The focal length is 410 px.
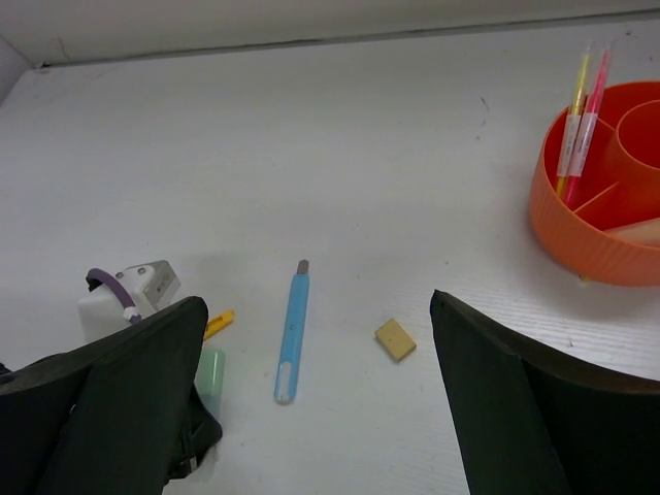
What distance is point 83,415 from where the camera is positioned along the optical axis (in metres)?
0.076

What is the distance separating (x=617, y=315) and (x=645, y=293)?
3.1cm

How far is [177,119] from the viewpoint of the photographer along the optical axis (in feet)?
1.937

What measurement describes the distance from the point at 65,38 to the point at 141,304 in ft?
2.250

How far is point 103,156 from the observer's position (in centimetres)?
59.6

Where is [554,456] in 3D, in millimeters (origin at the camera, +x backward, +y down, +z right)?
(-67, 34, 37)

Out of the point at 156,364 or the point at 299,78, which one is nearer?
the point at 156,364

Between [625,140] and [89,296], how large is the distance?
1.345 ft

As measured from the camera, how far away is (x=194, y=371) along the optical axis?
5.34 inches

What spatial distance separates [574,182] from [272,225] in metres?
0.298

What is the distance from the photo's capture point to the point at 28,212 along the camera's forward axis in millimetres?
582

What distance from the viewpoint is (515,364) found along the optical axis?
0.271ft

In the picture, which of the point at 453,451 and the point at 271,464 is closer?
the point at 453,451

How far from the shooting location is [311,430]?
35.6 centimetres

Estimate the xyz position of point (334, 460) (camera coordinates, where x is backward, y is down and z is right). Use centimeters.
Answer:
(-34.1, 17.7, 0.2)

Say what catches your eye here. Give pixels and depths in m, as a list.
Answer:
- pink pen (587, 131): 0.310 m

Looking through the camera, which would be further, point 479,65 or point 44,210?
point 44,210

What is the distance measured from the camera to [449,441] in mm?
326
